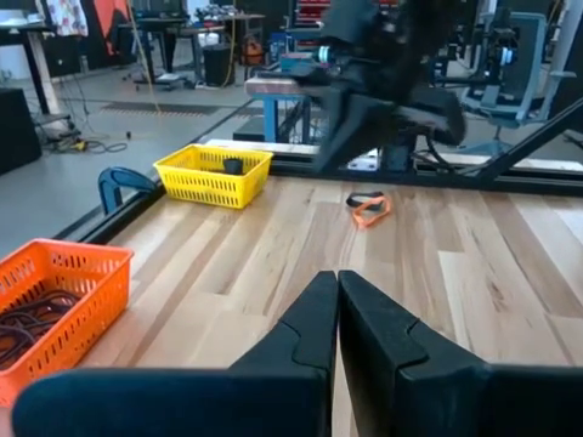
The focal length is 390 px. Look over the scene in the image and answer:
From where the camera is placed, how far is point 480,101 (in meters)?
2.86

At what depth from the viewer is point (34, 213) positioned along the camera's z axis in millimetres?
2513

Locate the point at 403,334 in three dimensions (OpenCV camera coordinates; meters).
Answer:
(0.020, 0.020, 0.068)

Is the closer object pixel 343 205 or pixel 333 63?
pixel 333 63

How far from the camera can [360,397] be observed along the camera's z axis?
0.08 metres

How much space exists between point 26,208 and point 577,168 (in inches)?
114.61

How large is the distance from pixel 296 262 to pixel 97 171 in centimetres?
310.6

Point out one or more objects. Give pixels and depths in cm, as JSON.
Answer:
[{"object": "orange basket", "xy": [16, 317], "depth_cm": 35.8}]

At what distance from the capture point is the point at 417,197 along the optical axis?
24.13 inches

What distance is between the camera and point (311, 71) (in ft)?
1.28

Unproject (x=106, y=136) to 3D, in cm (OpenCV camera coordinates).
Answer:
(-180.6, -80.2, 389.1)

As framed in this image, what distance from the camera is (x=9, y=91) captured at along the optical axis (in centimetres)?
308.3

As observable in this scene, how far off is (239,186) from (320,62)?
223 millimetres

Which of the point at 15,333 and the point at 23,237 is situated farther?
the point at 23,237

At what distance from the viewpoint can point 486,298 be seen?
394 millimetres

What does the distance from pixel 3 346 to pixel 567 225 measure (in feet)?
2.17

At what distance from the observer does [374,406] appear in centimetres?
7.0

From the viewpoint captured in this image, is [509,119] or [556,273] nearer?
[556,273]
